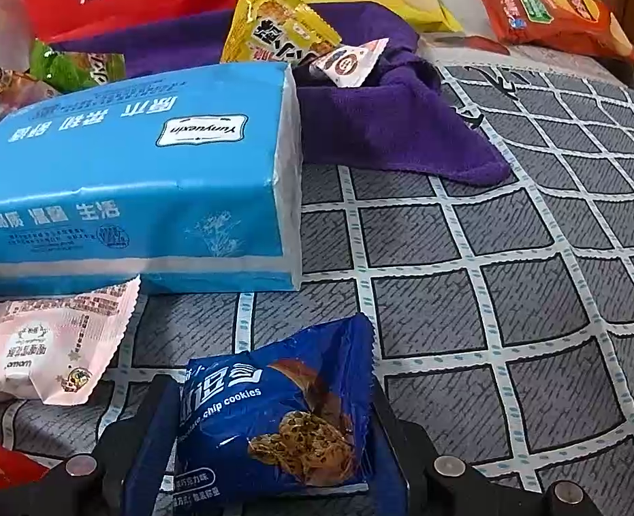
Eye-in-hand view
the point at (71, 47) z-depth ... 34 cm
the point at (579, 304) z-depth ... 14 cm
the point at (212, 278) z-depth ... 14 cm
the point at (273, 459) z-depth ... 10 cm
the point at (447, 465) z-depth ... 8 cm
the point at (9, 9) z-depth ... 32 cm
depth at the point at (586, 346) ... 12 cm
